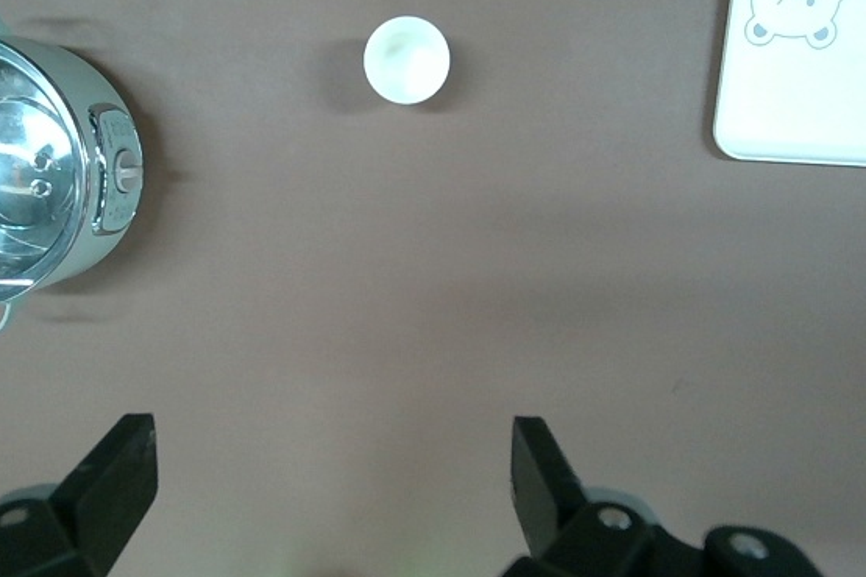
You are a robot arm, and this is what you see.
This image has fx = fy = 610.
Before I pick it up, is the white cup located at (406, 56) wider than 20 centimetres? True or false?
False.
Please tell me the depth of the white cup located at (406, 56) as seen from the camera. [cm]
Roughly 57.5 centimetres from the viewpoint.
